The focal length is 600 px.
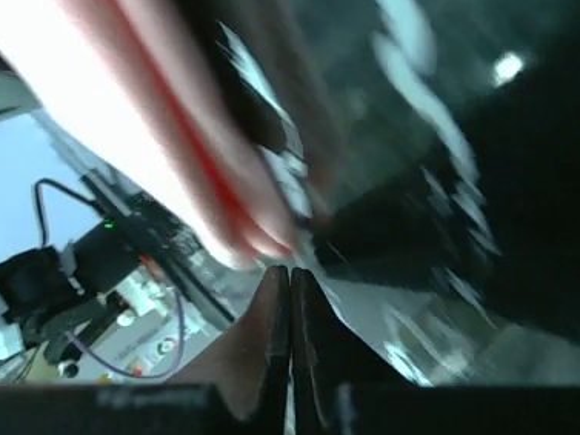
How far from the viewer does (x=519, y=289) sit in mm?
73

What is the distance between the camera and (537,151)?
0.05 metres

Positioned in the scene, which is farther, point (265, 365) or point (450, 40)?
point (265, 365)

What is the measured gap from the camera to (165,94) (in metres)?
0.11

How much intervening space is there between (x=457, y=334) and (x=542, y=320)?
27mm

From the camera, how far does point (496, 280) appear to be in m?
0.08

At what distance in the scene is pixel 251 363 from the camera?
0.09m

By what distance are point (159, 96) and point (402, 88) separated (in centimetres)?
6.0

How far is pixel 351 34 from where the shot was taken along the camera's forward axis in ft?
0.21

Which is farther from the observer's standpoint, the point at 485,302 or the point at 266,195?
the point at 266,195

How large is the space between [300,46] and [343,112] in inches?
0.40

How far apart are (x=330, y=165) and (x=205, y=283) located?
0.40 metres

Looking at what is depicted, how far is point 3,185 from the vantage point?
84.8 centimetres

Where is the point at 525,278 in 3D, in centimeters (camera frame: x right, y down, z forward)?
(2.7, 0.7, 7.0)

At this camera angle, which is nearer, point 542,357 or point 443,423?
point 443,423

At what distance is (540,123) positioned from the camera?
5.0 centimetres

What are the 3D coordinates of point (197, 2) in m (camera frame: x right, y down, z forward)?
(-0.014, -0.033, 0.091)

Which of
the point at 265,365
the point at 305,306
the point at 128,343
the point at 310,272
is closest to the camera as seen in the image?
the point at 265,365

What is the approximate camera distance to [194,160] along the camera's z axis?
0.12 meters

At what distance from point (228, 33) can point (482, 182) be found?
46 millimetres

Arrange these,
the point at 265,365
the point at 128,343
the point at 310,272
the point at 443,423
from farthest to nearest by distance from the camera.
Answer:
the point at 128,343 → the point at 310,272 → the point at 265,365 → the point at 443,423

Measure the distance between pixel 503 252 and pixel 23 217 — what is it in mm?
920

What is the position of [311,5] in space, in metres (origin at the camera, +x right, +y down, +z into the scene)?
(0.002, -0.023, 0.066)
